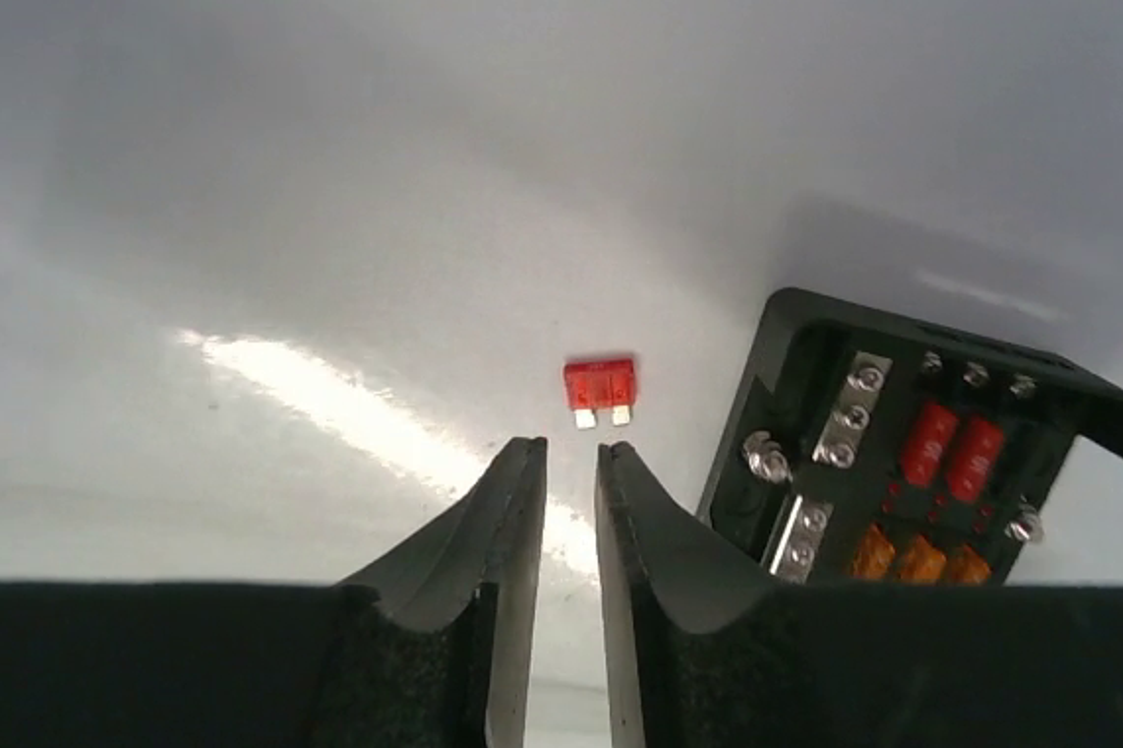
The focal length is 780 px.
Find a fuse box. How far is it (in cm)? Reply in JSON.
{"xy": [895, 447], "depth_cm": 18.9}
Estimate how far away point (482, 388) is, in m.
0.21
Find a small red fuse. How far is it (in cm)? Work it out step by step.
Position in the image: (598, 386)
Edges: (568, 396), (636, 391)
Size in the image = √((636 − 568)² + (396 − 391)²) = 68 px
Real size ≈ 1.9 cm
Distance from the camera = focal length × real size / size in the image = 780 × 1.9 / 68 = 21.8 cm
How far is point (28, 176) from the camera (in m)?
0.20
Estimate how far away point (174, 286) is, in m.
0.21
